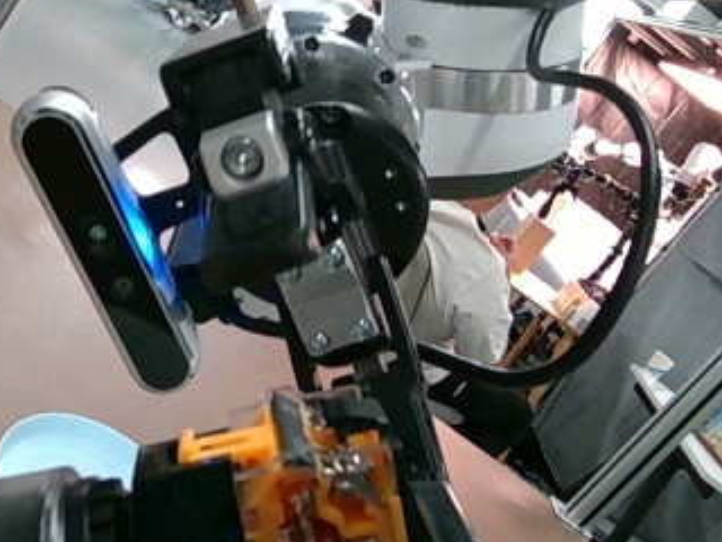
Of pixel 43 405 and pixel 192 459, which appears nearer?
pixel 192 459

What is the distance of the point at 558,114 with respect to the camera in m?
0.419

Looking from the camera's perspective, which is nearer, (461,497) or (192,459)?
(192,459)

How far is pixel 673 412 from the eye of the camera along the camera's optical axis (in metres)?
1.415

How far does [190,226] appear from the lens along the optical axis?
29.8 centimetres

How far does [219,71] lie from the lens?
256 mm

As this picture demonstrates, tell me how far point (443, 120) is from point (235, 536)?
0.314 m

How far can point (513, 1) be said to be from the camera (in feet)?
1.247

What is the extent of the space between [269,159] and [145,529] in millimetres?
150

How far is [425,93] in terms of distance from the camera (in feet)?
1.325

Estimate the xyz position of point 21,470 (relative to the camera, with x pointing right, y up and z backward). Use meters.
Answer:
(-0.270, -0.159, -0.687)

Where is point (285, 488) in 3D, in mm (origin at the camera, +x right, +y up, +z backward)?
(-11, -30, -122)

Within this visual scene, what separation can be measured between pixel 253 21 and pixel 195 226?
0.235 ft

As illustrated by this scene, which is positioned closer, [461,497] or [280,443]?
[280,443]

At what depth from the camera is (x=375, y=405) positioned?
5.57 inches

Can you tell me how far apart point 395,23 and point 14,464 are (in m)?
0.490

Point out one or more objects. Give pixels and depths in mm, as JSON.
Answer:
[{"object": "orange switch", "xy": [292, 529], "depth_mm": 122}]

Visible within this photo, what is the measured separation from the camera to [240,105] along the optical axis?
10.18 inches
